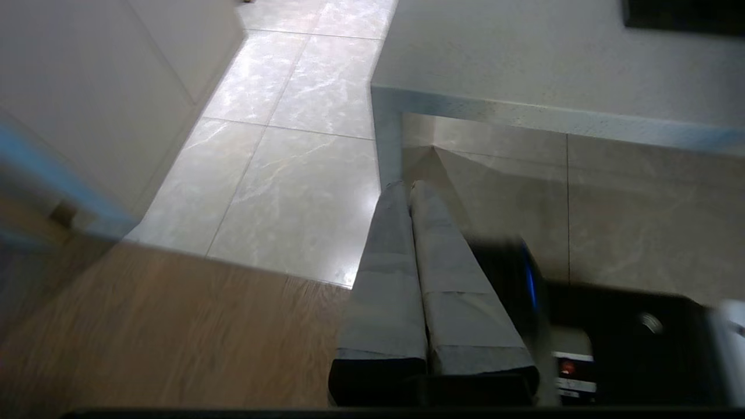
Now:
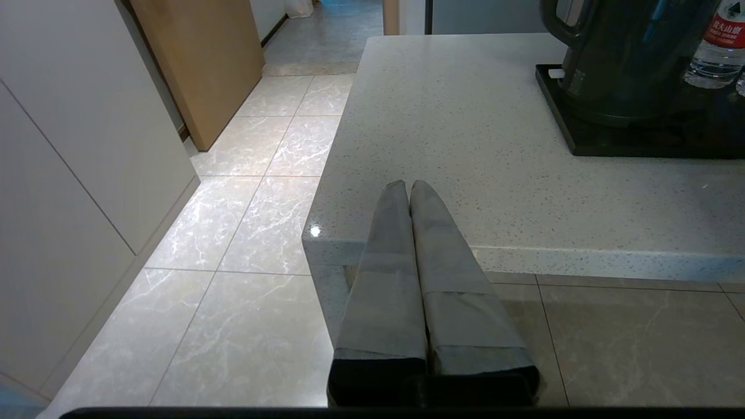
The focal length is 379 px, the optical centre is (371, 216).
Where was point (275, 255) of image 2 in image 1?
[320, 116]
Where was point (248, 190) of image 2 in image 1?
[294, 48]
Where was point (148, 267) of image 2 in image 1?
[205, 117]
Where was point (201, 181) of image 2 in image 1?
[248, 35]
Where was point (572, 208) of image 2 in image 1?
[604, 79]
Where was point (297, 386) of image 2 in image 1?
[337, 229]
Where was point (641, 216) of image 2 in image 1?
[663, 91]
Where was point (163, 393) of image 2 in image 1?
[228, 223]
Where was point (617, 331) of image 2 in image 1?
[631, 216]
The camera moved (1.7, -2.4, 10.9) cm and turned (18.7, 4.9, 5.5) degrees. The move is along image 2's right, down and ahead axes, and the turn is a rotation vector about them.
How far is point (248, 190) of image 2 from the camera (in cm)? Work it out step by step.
In image 1: (294, 48)
Lens distortion: small
Without the rotation = (294, 48) rotated by (-18.7, -4.9, -5.5) degrees = (258, 188)
Shift in x = 258 − 248 = 10 px
Pixels from centre = 258 − 371 = -113 px
Depth = (focal length × move right − pixels from centre × move ahead) ÷ shift = (379 × 1.7 − (-113) × 10.9) ÷ 10 = (644.3 − (-1231.7)) ÷ 10 = 1876 ÷ 10 = 187.6 cm
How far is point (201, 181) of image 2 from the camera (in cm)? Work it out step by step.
In image 1: (248, 35)
Lens distortion: small
Without the rotation = (248, 35) rotated by (-18.7, -4.9, -5.5) degrees = (213, 180)
Shift in x = 213 − 201 = 12 px
Pixels from centre = 213 − 371 = -158 px
Depth = (focal length × move right − pixels from centre × move ahead) ÷ shift = (379 × 1.7 − (-158) × 10.9) ÷ 12 = (644.3 − (-1722.2)) ÷ 12 = 2366.5 ÷ 12 = 197.2 cm
